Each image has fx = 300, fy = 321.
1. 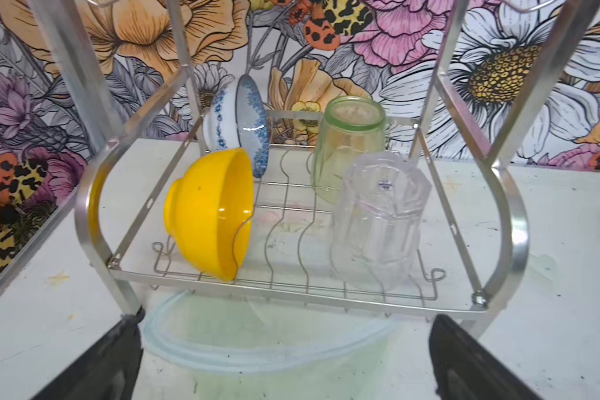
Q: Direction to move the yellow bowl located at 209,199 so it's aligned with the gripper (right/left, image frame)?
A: Right
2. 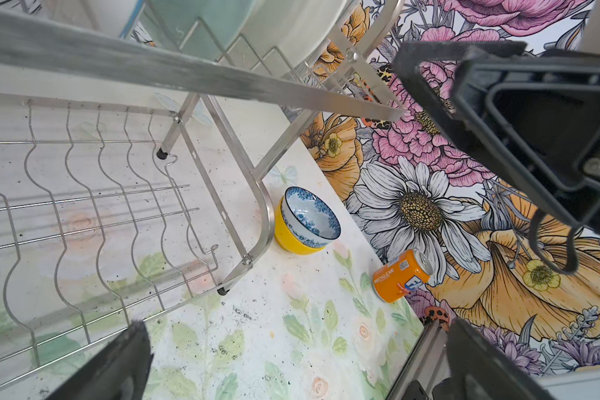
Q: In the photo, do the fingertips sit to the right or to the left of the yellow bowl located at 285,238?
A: Right
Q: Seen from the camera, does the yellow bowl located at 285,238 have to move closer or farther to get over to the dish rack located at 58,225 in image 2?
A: Closer
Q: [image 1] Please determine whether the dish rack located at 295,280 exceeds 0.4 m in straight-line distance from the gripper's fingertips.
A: No
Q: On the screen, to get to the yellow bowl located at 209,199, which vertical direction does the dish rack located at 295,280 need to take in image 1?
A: Up
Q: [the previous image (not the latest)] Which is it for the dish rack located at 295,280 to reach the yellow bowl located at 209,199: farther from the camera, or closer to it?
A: Closer
